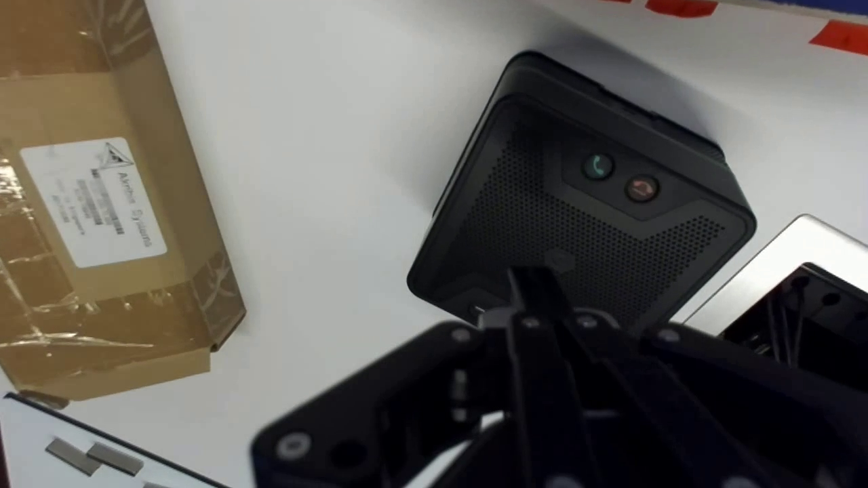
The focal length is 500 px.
Question: What is the 3D position of the white label relative to the camera, given as x, y, z in centimetres with axes x right, y down, z forward?
Answer: (-19.7, -4.1, 27.7)

